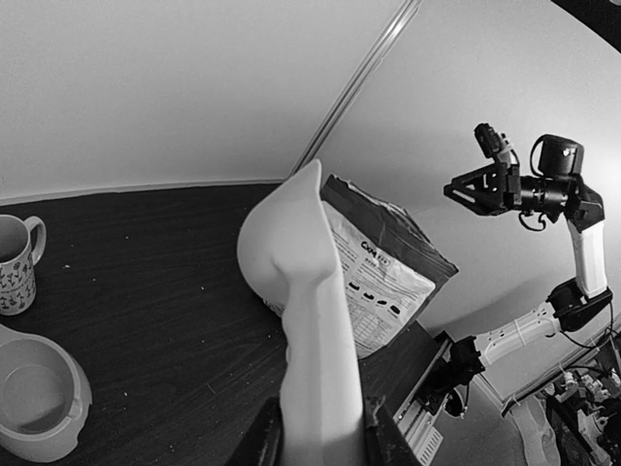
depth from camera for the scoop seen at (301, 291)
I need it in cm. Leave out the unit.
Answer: 11.3
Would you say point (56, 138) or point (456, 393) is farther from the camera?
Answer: point (456, 393)
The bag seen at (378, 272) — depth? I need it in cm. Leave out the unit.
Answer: 48.3
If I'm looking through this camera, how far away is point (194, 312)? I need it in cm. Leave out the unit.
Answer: 52.6
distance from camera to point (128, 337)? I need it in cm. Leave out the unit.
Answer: 42.1
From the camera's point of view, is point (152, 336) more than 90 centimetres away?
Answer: No.
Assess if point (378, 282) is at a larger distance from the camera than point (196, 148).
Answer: No.
